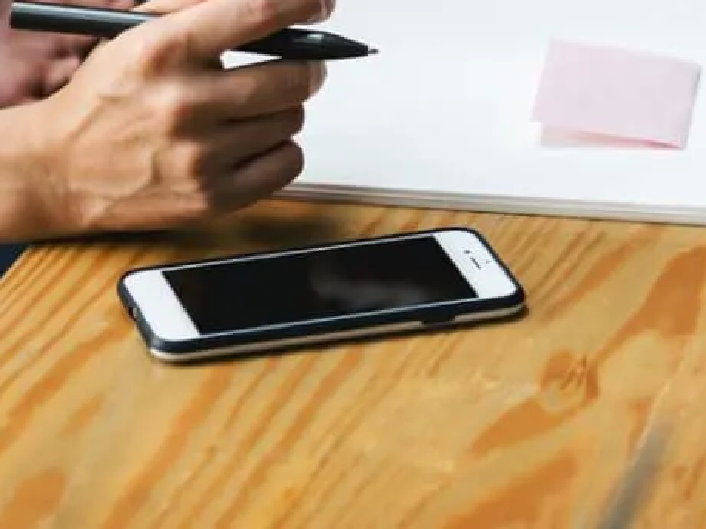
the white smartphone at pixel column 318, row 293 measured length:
0.14 m.
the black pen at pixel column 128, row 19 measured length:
0.13 m.
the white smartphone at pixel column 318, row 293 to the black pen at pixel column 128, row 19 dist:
0.13 m.
